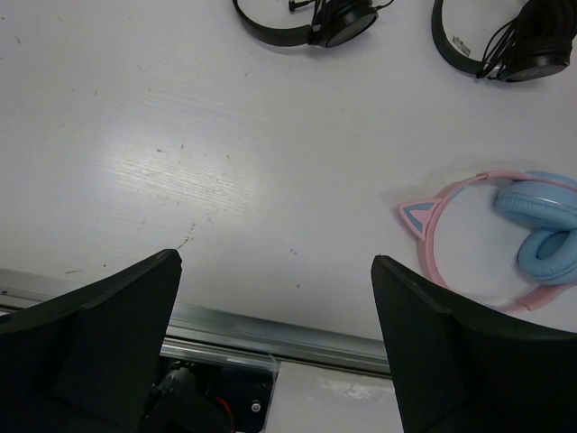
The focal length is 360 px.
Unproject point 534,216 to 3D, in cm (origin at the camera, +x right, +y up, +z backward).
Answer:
(28.2, 0.4, -40.2)

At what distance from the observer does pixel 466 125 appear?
447 mm

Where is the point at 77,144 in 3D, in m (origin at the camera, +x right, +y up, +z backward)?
(-0.228, 0.081, -0.380)

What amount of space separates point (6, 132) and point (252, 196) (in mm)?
268

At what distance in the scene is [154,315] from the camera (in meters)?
0.122

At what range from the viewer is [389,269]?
12.7 cm

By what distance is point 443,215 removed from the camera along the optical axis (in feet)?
1.451

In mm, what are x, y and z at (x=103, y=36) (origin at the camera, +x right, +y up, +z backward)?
(-203, 201, -384)

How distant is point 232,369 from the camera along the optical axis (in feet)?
1.305

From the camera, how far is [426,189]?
0.439 meters

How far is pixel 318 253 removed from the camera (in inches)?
16.52

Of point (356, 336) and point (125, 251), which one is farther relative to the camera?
point (356, 336)

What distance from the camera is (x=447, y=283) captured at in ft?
1.446

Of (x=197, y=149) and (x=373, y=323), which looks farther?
(x=373, y=323)

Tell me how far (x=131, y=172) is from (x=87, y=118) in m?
0.074

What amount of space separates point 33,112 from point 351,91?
0.353m

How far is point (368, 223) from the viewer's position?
42.8 cm

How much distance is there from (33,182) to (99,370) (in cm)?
37.0

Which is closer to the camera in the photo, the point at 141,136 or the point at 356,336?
the point at 141,136

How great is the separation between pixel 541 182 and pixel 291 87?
0.303 meters

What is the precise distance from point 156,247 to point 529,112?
19.63 inches
